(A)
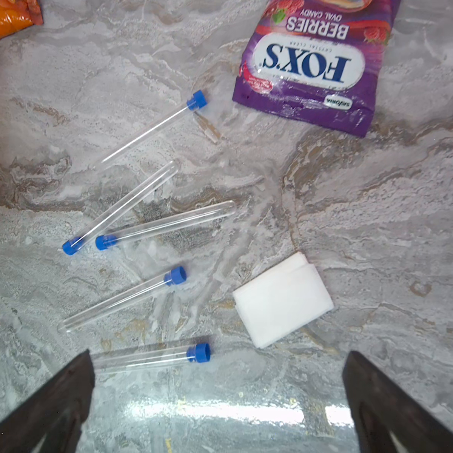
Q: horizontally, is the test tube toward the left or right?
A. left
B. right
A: A. left
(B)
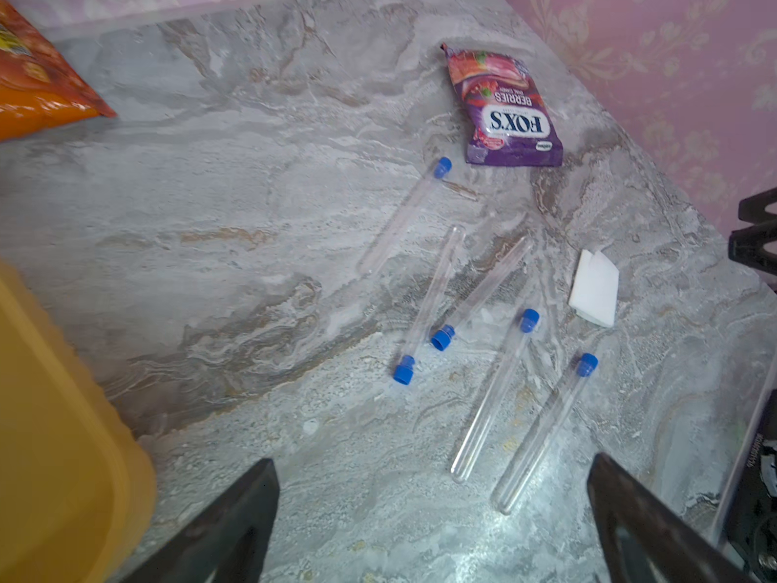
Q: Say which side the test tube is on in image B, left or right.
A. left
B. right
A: B. right
